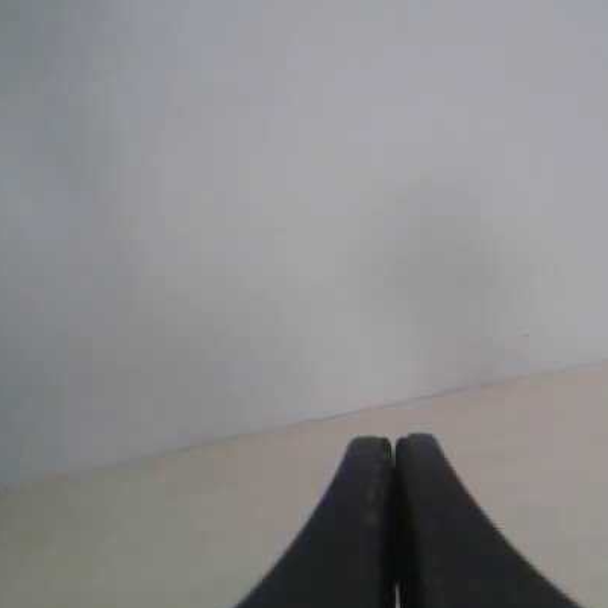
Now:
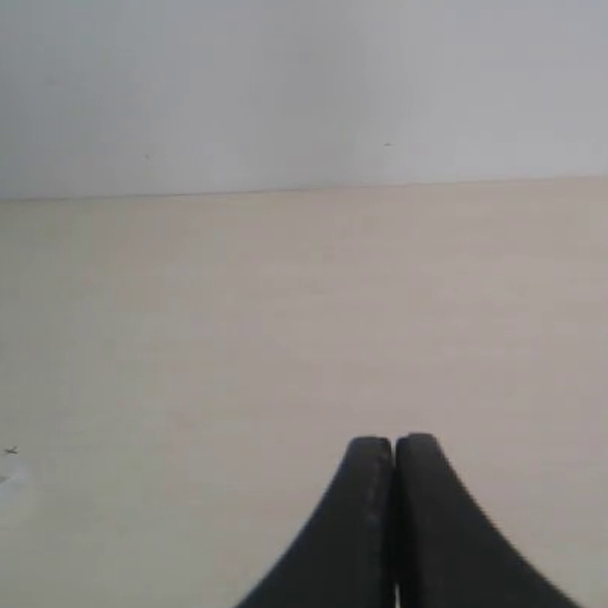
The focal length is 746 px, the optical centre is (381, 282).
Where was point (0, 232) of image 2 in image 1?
[199, 474]
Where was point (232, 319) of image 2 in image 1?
hidden
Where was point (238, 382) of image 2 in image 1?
hidden
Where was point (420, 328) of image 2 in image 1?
[607, 522]
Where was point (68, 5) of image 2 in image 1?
[238, 266]
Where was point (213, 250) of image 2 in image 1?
hidden
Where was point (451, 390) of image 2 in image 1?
out of view
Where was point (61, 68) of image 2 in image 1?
[237, 319]
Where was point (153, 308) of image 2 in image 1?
hidden
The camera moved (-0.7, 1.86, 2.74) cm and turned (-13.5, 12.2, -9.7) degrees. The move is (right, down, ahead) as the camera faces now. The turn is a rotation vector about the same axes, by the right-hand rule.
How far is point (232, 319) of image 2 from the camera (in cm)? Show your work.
Same point in image 1: hidden, so can't triangulate
Depth by eye ≈ 56.0 cm
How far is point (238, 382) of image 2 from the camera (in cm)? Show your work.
Same point in image 1: hidden, so can't triangulate
Depth by eye ≈ 49.2 cm
